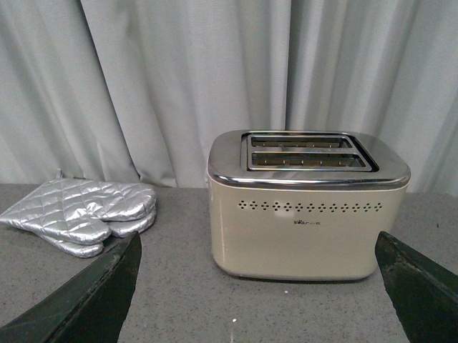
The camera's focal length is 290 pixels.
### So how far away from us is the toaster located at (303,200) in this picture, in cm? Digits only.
32.6

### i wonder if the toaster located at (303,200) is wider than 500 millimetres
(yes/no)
No.

